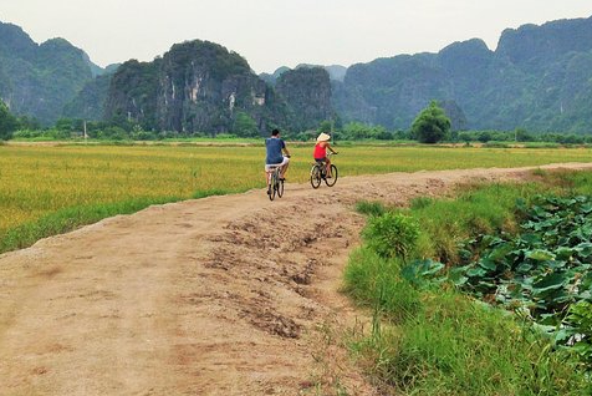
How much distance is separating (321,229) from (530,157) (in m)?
26.6

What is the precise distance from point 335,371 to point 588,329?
5.18 feet

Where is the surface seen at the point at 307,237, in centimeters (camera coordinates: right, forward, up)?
(20, 976, -65)

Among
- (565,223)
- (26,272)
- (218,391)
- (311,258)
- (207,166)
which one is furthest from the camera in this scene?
(207,166)

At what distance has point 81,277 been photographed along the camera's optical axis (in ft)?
19.1

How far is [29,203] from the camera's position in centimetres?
1189

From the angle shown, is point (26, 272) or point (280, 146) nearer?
point (26, 272)

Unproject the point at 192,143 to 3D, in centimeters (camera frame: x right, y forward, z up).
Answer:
(-1186, 6780, 623)

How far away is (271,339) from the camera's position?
4485 mm

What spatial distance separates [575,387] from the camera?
3.25 meters

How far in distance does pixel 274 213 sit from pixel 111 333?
620cm

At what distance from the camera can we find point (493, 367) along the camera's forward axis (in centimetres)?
353

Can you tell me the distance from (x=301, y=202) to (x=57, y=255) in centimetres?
596

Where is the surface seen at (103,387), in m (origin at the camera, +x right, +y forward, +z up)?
(-1.06, 3.37, -1.05)

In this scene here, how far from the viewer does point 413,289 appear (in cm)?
589

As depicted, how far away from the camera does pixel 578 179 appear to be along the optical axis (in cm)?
1931

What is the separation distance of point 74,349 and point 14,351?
0.38 metres

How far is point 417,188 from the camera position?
15347 millimetres

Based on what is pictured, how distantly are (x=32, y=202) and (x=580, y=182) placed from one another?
16.5 meters

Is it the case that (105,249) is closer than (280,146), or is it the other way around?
(105,249)

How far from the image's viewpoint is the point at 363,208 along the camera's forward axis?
40.6 feet

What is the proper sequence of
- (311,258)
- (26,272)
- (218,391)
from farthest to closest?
(311,258) → (26,272) → (218,391)

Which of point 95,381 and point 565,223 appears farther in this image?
point 565,223
